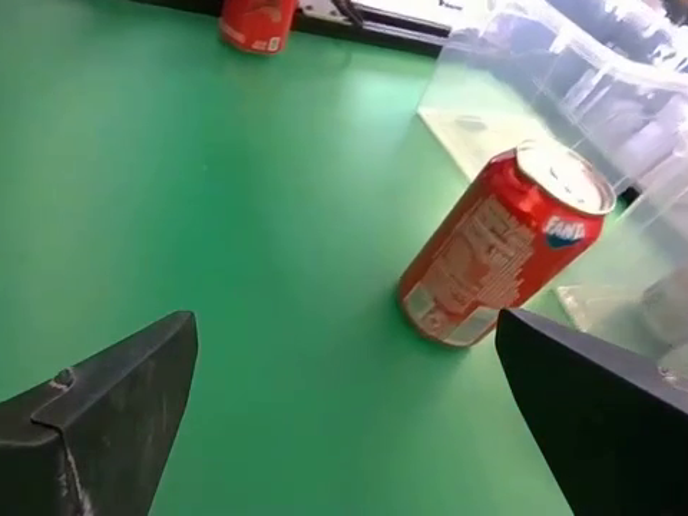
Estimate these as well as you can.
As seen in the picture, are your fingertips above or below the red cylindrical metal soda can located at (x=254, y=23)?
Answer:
Below
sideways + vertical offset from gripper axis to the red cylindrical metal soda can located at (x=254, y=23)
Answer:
Left by 6.8 centimeters, up by 10.9 centimeters
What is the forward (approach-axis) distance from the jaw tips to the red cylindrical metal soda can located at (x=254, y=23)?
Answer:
Approx. 38.2 centimeters
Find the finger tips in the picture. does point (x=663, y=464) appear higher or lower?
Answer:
Lower
